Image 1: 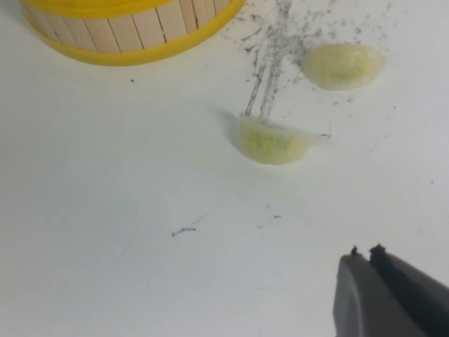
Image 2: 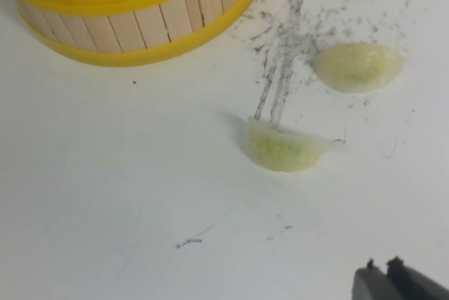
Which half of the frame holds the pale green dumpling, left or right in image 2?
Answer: right
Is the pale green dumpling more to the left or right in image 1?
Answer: right
